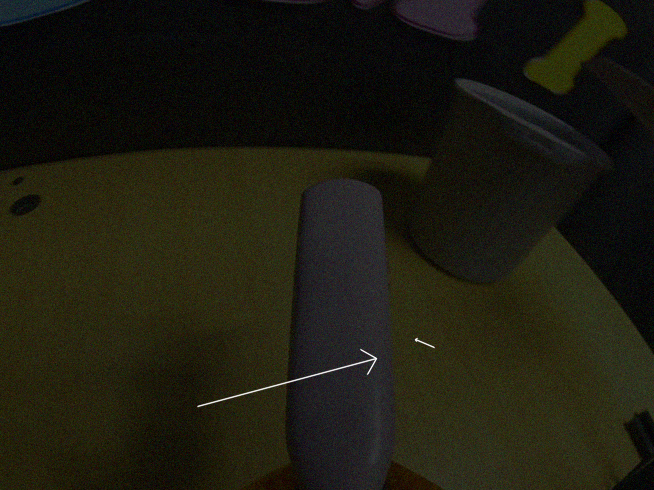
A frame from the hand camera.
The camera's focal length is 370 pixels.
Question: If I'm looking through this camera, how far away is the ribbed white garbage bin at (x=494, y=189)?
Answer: Around 36.4 cm

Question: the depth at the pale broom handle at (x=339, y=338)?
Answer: Around 10.8 cm

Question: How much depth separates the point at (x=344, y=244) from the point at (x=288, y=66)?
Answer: Around 37.8 cm

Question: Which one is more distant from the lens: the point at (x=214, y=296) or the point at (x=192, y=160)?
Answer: The point at (x=192, y=160)

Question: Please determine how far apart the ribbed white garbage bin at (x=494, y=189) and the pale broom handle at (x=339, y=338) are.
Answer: Around 32.7 cm

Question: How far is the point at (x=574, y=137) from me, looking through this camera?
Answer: Around 41.1 cm

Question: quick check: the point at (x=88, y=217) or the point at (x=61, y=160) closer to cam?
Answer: The point at (x=88, y=217)

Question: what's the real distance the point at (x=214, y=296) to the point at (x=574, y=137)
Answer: Around 52.3 cm

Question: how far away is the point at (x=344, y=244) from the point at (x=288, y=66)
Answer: Around 49.8 cm

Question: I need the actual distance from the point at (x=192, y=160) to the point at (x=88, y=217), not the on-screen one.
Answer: Around 21.3 cm

